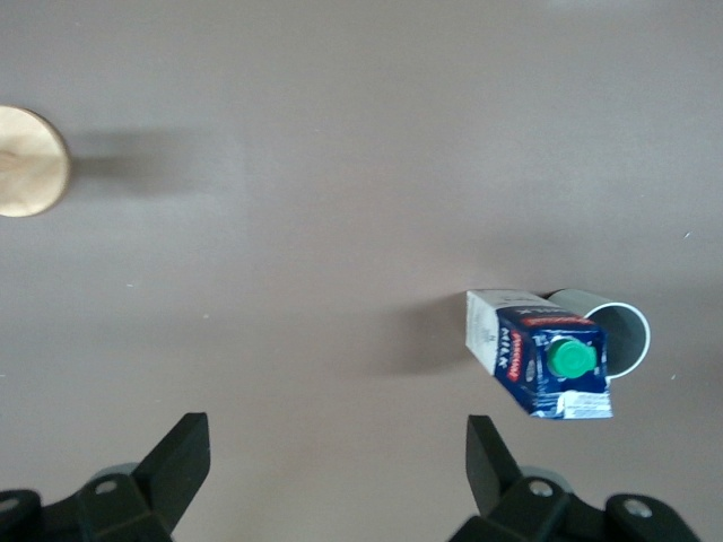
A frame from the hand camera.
Input: Is the green cap beyond where the jaws end up after a 9.3 in advance along their pointing direction? Return a boolean.
Output: false
Input: I need to line up with the cup. How far sideways?
Output: right 12.0 in
Input: Give the horizontal offset in the image from the fingertips to the green cap.
Output: right 6.9 in
Input: Would a 9.9 in advance of the TCP along its approach vector fall short of the cup? Return a boolean.
Output: true
